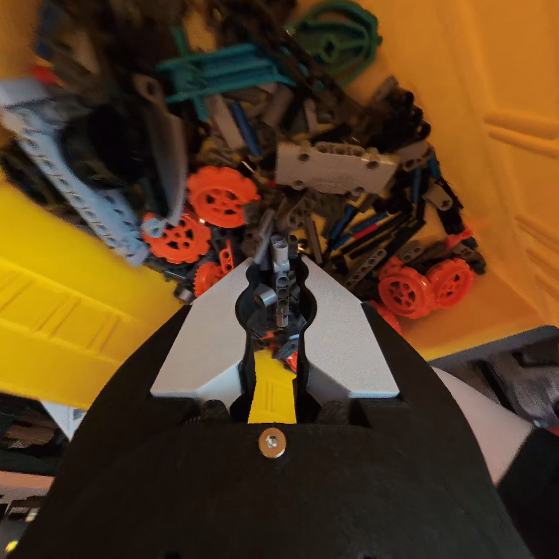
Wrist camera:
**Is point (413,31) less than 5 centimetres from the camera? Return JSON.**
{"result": false}

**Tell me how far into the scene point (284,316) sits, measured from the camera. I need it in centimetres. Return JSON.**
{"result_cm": 14.7}

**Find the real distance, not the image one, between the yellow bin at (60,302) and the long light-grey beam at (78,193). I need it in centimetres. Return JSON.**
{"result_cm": 6.3}

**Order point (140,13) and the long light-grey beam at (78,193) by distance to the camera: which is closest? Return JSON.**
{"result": "point (140,13)"}

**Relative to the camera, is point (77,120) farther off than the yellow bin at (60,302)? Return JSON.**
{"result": false}

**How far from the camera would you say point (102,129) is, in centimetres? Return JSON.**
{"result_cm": 10.1}

